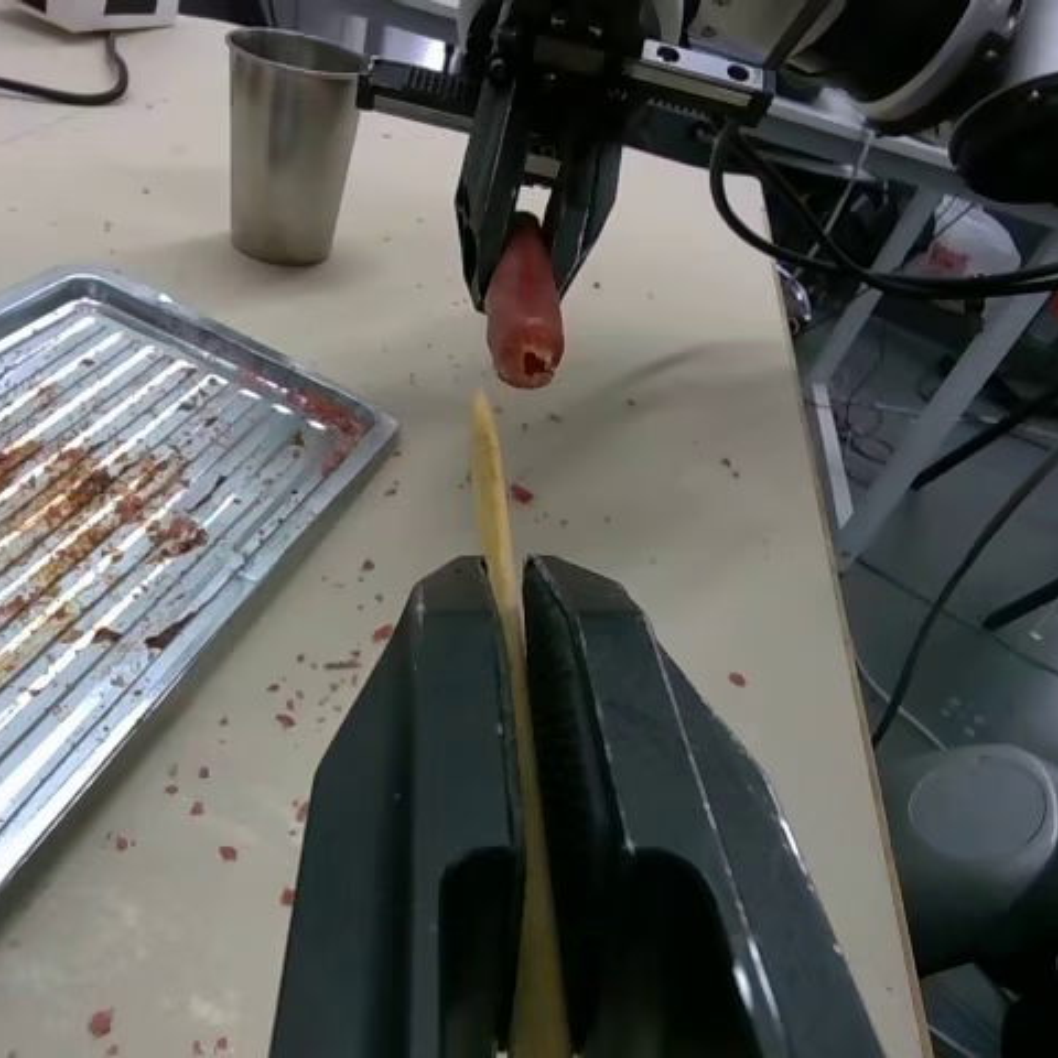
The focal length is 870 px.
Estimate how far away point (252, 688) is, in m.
0.21
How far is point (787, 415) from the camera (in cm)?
35.7
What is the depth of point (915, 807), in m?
0.38
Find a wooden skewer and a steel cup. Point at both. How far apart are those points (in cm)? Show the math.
Wooden skewer: at (494, 497), depth ≈ 14.3 cm
Steel cup: at (287, 148), depth ≈ 36.0 cm
Difference across the image ≈ 17.2 cm
Depth difference = 36.0 − 14.3 = 21.7 cm
Straight-line distance = √(difference across the image² + depth difference²) = √(17.2² + 21.7²) = 27.7 cm
